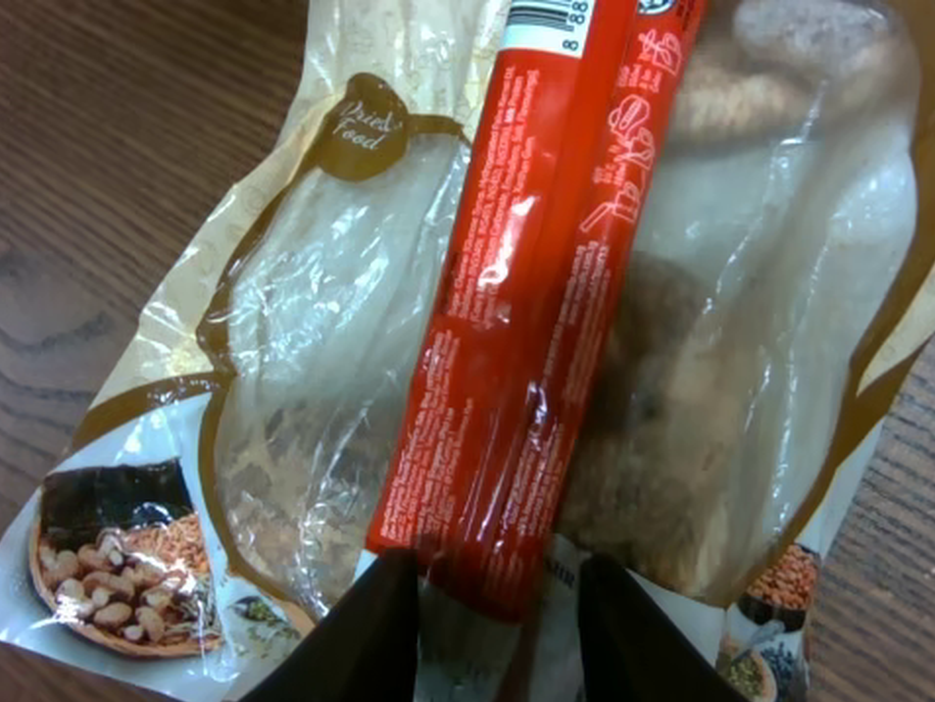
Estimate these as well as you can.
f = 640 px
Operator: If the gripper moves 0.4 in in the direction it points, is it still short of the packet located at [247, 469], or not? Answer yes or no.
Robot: yes
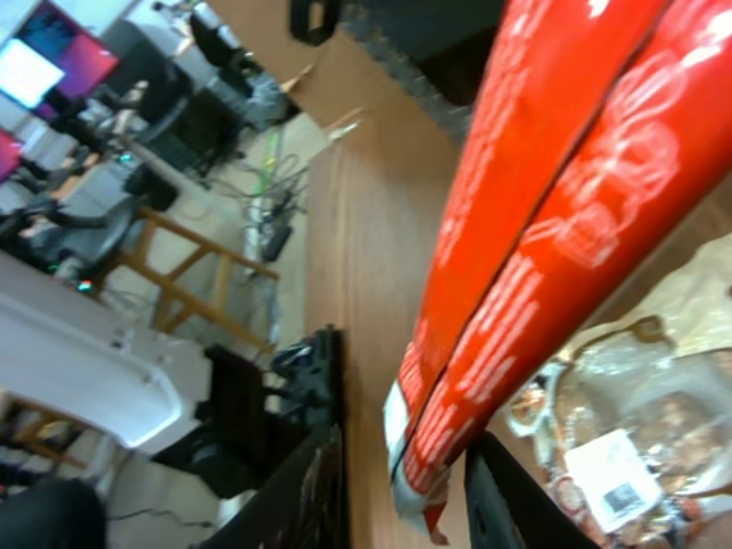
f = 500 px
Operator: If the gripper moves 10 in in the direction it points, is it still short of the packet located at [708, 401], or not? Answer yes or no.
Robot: no
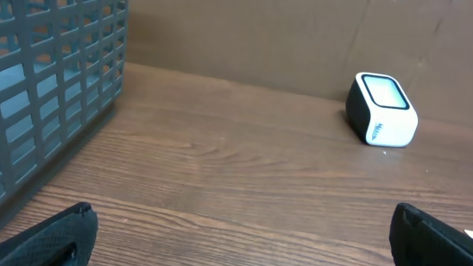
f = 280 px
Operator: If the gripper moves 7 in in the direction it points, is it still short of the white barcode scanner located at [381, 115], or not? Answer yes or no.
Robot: yes
